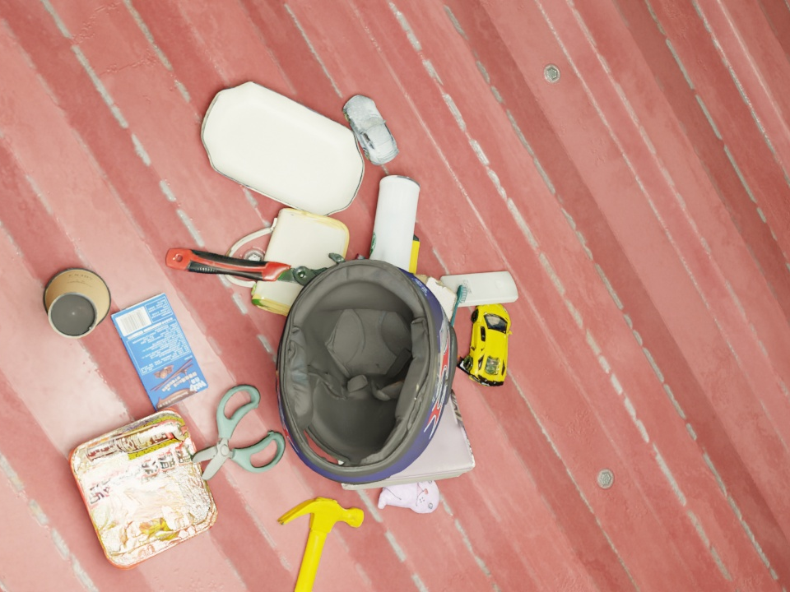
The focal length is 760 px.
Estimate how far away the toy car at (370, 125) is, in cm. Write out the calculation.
Edges: (352, 96), (388, 162)
Actual size across the line of sight ~ 12.4 cm
Size in pixels = sqrt((388 - 352)**2 + (162 - 96)**2) = 75 px
Depth = focal length * actual size / size in pixels = 760 * 12.4 / 75 = 125.7 cm
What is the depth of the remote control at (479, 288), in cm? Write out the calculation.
Edges: (444, 285), (514, 280)
Actual size across the line of sight ~ 12.0 cm
Size in pixels = sqrt((514 - 444)**2 + (285 - 280)**2) = 70 px
Depth = focal length * actual size / size in pixels = 760 * 12.0 / 70 = 130.3 cm
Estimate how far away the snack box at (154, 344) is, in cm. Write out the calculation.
Edges: (137, 303), (182, 399)
Actual size across the line of sight ~ 15.7 cm
Size in pixels = sqrt((182 - 137)**2 + (399 - 303)**2) = 106 px
Depth = focal length * actual size / size in pixels = 760 * 15.7 / 106 = 112.6 cm
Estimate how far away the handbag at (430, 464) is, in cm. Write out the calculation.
Edges: (345, 489), (455, 397)
Actual size across the line of sight ~ 22.7 cm
Size in pixels = sqrt((455 - 345)**2 + (489 - 397)**2) = 143 px
Depth = focal length * actual size / size in pixels = 760 * 22.7 / 143 = 120.6 cm
